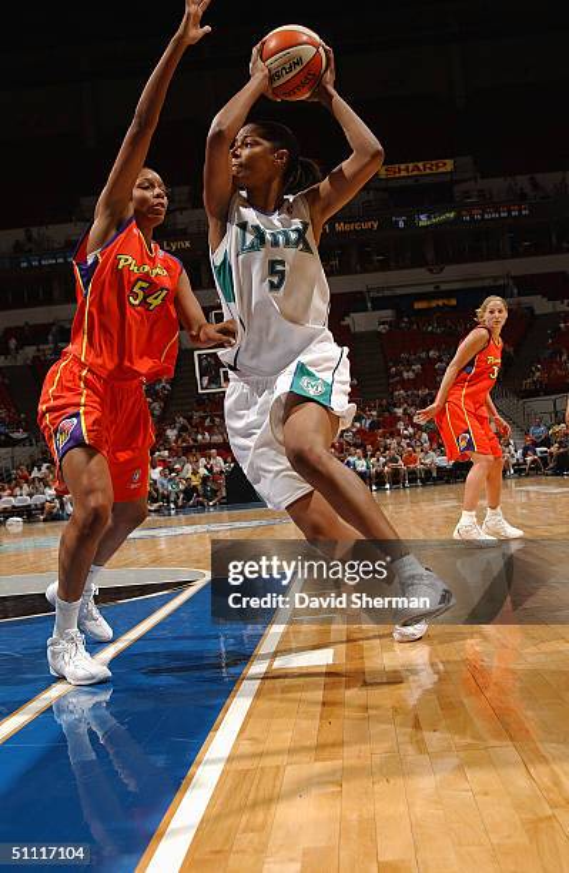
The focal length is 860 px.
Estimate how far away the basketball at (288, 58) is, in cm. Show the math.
Edges: (292, 24), (292, 101)
Physical size ≈ 32.0 cm
Apparent size = 101 − 24 = 77 px
Depth = focal length × physical size / apparent size = 860 × 32.0 / 77 = 357.4 cm
